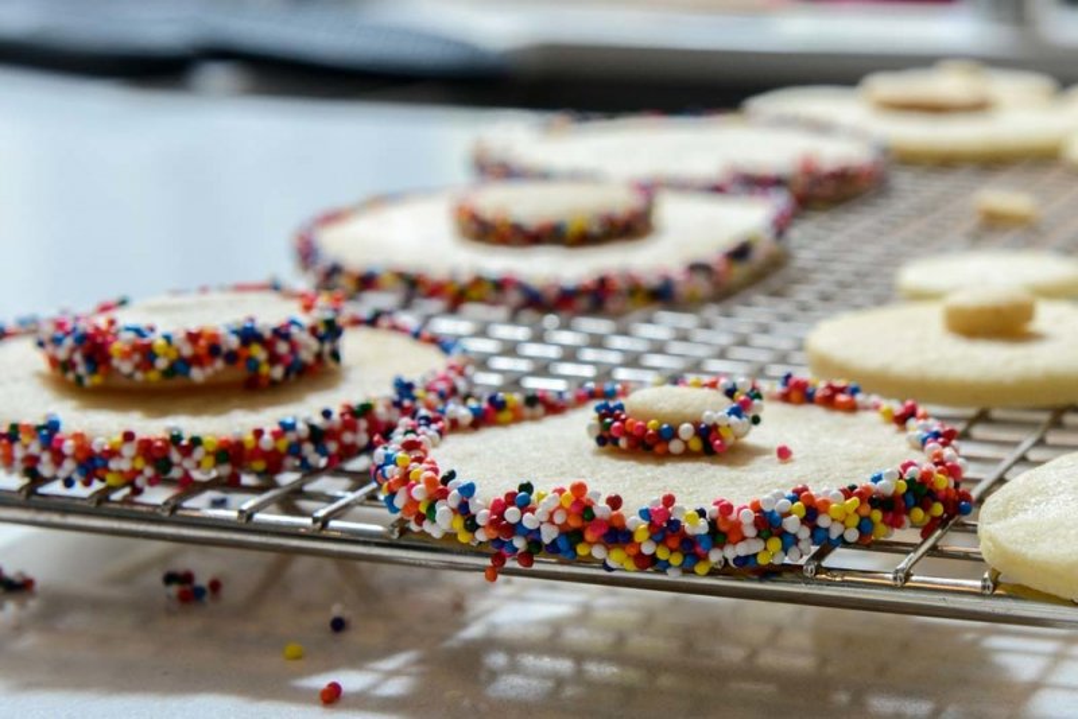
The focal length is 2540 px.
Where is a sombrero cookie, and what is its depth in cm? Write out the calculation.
Pixel: (669, 490)
Edges: (377, 478), (960, 470)
Size in the image = √((960 - 377)² + (478 - 470)²) = 583 px
Physical size ≈ 6.7 cm
Depth = focal length × physical size / size in the image = 2540 × 6.7 / 583 = 29.2 cm
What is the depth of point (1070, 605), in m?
0.268
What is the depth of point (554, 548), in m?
0.279
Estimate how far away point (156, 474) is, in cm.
31.1
